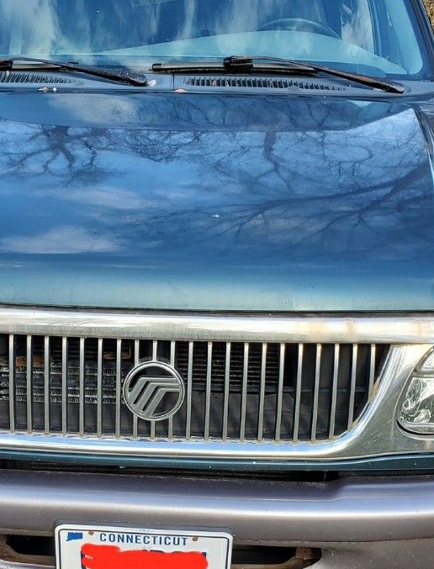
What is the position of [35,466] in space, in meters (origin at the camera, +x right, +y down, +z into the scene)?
(-0.39, 0.39, 2.08)

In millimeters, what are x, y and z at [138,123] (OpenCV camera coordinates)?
(-214, -437, 2647)

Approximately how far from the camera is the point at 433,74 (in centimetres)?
325

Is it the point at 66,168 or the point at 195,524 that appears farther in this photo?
the point at 66,168

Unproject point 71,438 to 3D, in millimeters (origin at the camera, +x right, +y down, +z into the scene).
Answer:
(-307, 324, 2030)

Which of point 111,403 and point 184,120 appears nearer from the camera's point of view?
point 111,403

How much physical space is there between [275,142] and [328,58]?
809mm

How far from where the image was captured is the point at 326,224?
216cm

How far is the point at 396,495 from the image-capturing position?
2.05 metres

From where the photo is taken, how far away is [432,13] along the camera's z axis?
44.4 feet

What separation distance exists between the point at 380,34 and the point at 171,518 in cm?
201

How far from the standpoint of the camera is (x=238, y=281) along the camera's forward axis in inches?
78.1

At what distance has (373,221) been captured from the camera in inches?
86.5

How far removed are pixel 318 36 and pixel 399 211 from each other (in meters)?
1.25

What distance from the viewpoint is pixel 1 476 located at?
2.03 m

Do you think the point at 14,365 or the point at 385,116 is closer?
the point at 14,365

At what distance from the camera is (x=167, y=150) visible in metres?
2.48

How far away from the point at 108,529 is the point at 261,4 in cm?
202

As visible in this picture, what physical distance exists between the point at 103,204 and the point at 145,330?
1.23ft

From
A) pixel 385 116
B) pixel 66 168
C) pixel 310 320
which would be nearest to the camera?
pixel 310 320

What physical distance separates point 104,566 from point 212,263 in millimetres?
681

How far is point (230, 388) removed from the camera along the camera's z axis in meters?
2.03

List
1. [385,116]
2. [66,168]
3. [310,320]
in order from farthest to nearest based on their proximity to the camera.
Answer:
1. [385,116]
2. [66,168]
3. [310,320]
